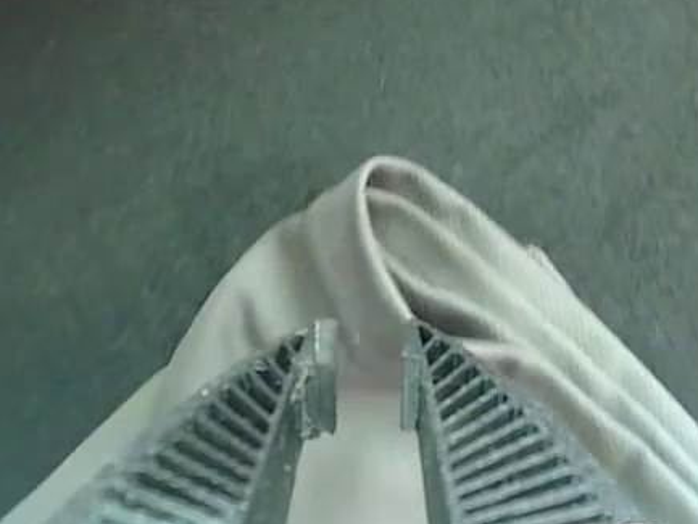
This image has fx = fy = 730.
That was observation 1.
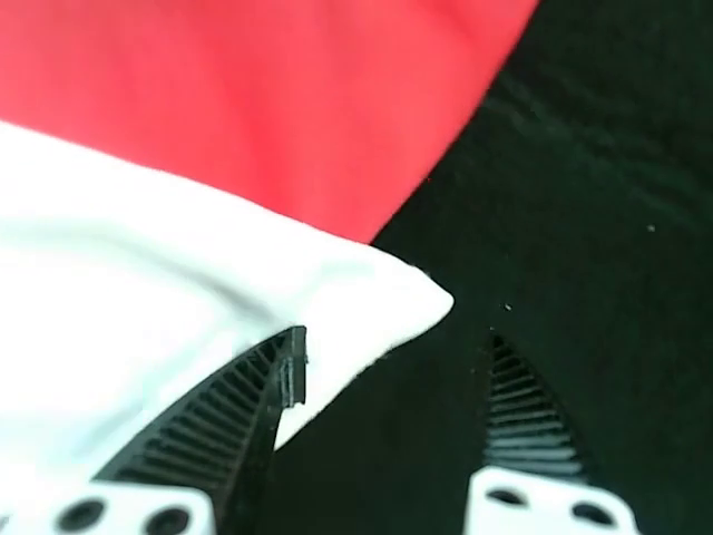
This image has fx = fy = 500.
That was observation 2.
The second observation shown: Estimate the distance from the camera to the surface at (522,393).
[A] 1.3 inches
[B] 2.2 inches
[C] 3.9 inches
C
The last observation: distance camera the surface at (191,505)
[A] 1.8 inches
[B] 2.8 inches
B
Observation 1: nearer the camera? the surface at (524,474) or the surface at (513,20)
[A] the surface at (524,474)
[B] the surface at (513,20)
A
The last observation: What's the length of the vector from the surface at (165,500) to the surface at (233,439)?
0.8 inches
